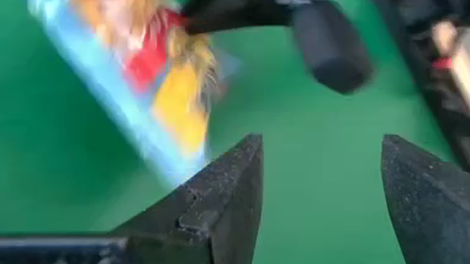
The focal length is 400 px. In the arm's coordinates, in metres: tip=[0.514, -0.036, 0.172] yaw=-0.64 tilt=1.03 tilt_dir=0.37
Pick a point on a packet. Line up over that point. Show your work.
Packet: at (130, 41)
Where the gripper would land: (106, 217)
Gap right in the image ≈ -0.022 m (measured parallel to the ground, though from here the point appears right of the landing spot)
Gap up in the image ≈ 0.082 m
Image right, in the arm's axes = (cos(yaw), sin(yaw)) = (cos(-0.64), sin(-0.64)) = (0.802, -0.597)
Image up, in the arm's axes = (-sin(yaw), cos(yaw)) = (0.597, 0.802)
Move = gap right * image right + gap up * image up = -0.022 * (0.802, -0.597) + 0.082 * (0.597, 0.802) = (0.031, 0.079) m
New position = tip + move = (0.514, -0.036) + (0.031, 0.079) = (0.545, 0.043) m
Length of the move = sqrt(0.031^2 + 0.079^2) = 0.085 m
Already lined up (within 0.02 m)? 0.085 >= 0.02, so no
